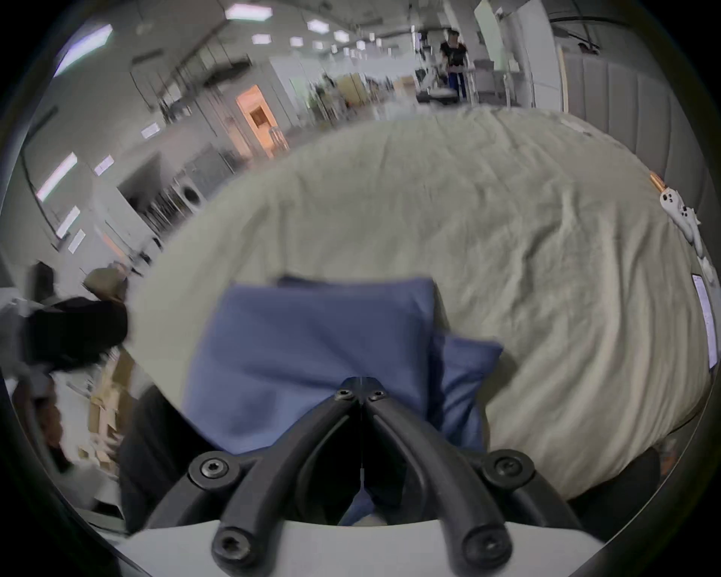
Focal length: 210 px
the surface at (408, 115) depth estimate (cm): 67.7
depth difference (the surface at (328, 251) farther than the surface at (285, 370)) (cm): 10.4
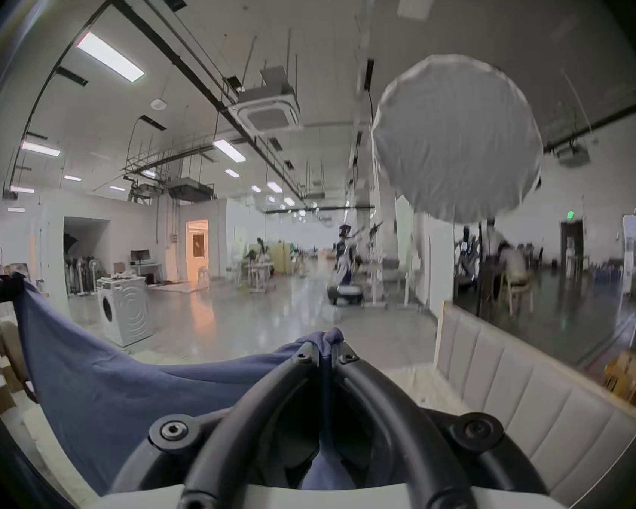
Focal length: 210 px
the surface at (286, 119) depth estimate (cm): 301.8
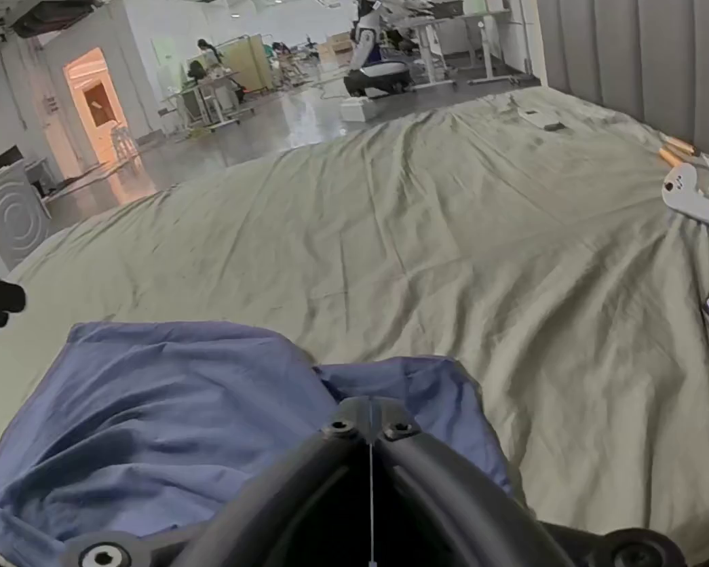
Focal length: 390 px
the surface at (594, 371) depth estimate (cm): 28.5
